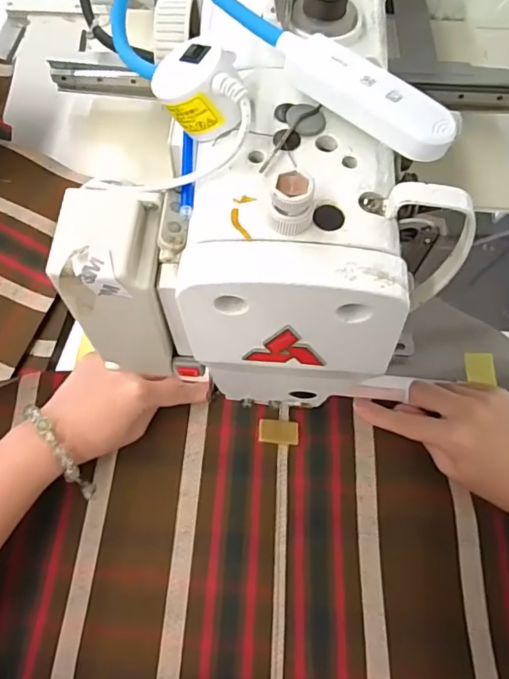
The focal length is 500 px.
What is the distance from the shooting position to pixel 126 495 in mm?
404

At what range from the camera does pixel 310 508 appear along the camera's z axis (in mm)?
411

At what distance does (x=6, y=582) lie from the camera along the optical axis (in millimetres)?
385

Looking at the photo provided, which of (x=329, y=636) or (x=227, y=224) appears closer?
(x=227, y=224)

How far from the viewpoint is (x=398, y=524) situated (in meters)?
0.412

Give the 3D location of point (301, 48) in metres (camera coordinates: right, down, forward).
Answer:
(0.021, -0.129, 0.207)

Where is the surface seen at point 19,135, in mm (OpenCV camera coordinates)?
(-294, -255, 577)

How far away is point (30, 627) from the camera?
0.375m

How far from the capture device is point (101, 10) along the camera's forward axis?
0.621m

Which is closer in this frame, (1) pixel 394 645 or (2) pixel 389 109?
(2) pixel 389 109

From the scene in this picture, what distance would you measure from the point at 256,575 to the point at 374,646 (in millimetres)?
87

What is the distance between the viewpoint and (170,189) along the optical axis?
218 millimetres

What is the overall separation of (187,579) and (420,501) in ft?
0.597

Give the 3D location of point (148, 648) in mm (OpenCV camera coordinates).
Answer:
(-72, 201, 371)

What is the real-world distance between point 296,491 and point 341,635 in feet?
0.302

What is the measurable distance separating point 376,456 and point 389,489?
2.5 cm

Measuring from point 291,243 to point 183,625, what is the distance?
297mm

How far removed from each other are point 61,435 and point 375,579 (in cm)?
24.7

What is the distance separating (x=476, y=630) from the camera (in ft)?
1.284

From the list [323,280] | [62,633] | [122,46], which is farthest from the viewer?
[62,633]

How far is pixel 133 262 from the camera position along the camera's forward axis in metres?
0.206

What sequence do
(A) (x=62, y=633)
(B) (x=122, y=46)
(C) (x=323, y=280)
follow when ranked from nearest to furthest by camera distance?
(C) (x=323, y=280) → (B) (x=122, y=46) → (A) (x=62, y=633)

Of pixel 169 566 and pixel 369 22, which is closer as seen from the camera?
pixel 369 22
